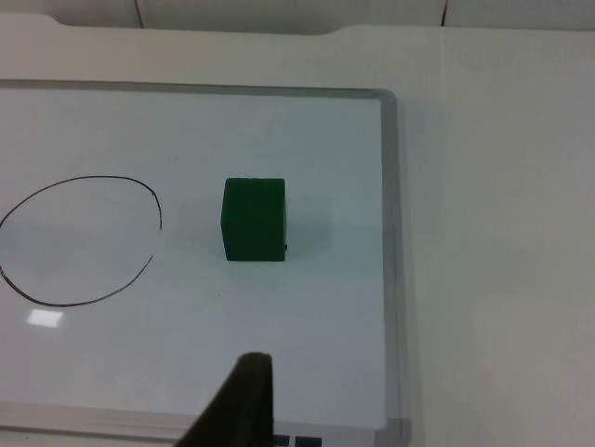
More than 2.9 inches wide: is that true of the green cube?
nope

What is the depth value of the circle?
19.5 inches

